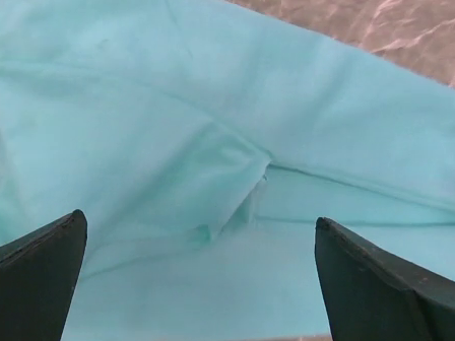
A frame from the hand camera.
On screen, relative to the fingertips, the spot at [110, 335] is lower.
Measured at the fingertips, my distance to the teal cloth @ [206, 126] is 0.14 meters.
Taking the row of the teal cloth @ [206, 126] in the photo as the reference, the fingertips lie below it.
